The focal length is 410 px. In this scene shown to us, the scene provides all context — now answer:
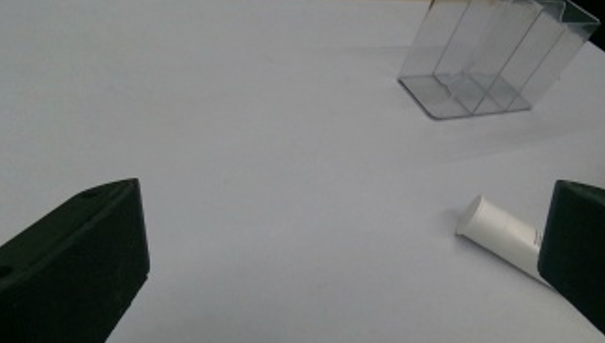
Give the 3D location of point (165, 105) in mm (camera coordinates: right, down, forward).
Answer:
(-88, -42, 266)

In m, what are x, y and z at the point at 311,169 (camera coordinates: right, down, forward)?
(0.006, -0.001, 0.256)

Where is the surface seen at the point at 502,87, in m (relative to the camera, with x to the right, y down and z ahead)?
(0.162, -0.068, 0.325)

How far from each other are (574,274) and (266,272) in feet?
0.463

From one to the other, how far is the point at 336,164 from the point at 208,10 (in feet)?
0.660

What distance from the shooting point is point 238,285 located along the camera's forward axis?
0.190m

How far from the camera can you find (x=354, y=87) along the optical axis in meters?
0.333

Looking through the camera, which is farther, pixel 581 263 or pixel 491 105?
pixel 491 105

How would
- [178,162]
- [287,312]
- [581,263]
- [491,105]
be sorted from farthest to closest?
1. [491,105]
2. [178,162]
3. [287,312]
4. [581,263]

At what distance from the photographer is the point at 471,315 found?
20.5 centimetres

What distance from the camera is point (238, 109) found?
0.281 metres

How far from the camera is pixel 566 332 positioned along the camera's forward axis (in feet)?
0.688

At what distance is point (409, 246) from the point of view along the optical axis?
229 mm

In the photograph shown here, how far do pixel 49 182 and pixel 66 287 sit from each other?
0.170 m

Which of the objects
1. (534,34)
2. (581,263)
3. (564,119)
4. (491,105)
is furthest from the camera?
(564,119)

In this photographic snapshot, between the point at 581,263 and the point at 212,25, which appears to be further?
the point at 212,25

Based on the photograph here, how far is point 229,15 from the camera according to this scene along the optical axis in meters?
0.369

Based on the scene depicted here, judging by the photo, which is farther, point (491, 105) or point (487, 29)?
point (491, 105)

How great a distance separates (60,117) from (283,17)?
0.731ft

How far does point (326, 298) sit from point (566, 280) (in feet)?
0.416

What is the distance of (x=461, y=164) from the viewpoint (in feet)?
0.965

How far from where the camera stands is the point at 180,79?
290 mm

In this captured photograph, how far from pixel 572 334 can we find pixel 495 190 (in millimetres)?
104
